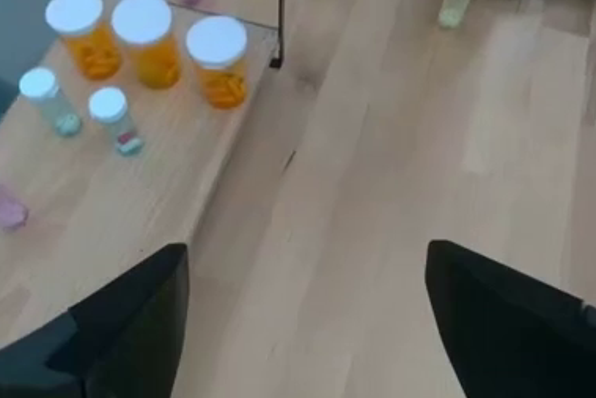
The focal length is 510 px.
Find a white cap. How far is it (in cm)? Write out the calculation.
Location: (217, 35)
Edge pixels: (186, 42), (246, 42)
Span in the image = 246 - 186 = 60 px
Real span ~ 4.5 cm
Distance = focal length * real span / span in the image = 510 * 4.5 / 60 = 38.2 cm
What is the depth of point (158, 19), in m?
0.39
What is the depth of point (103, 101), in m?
0.36
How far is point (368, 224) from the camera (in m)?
0.43
